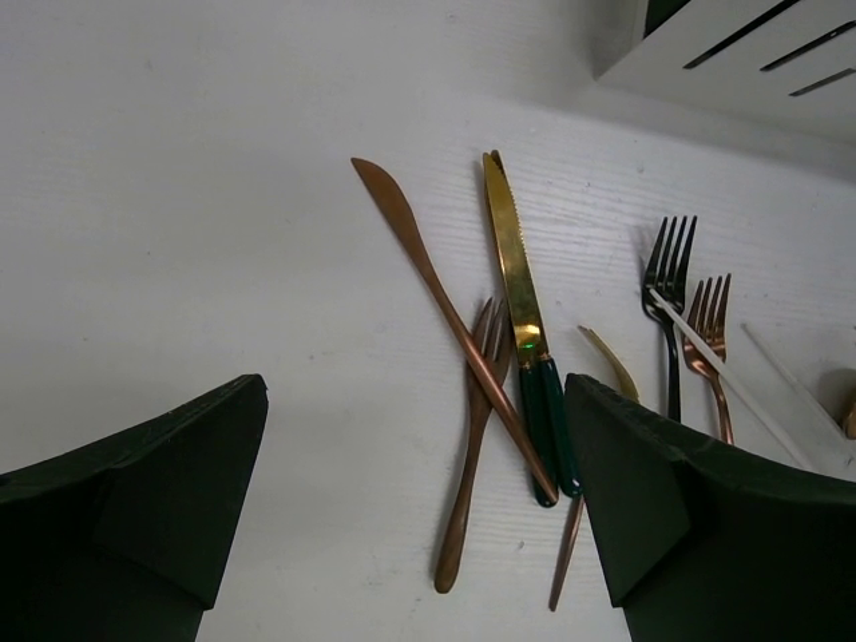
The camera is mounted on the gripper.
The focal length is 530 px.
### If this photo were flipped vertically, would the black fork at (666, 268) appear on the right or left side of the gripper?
right

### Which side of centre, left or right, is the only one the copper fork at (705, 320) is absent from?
left

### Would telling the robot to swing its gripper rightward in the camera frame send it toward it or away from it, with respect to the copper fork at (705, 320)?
toward it

